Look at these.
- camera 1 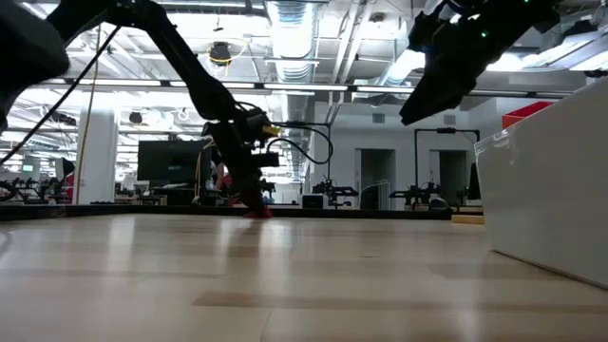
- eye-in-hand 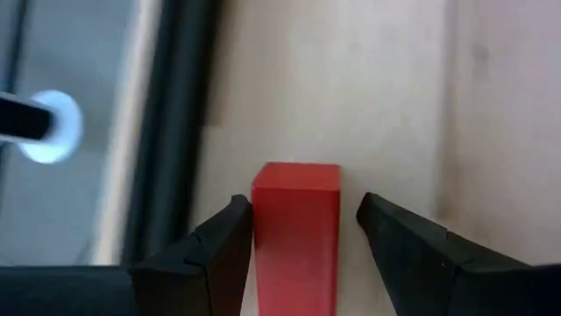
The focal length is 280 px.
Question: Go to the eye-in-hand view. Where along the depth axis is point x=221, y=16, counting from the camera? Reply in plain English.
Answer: I'd say 11.4 cm.

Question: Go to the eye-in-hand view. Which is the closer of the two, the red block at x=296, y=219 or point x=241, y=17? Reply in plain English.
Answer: The nearer one is the red block at x=296, y=219.

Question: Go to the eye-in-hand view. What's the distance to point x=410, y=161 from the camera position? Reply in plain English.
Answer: Roughly 10.0 cm from the viewpoint.

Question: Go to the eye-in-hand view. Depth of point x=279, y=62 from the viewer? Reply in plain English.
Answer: Close to 10.9 cm.

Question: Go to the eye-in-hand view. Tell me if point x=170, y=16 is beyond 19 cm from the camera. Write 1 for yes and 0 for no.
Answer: 0

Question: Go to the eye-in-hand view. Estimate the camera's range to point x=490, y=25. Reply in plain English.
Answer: That's 10.0 cm.

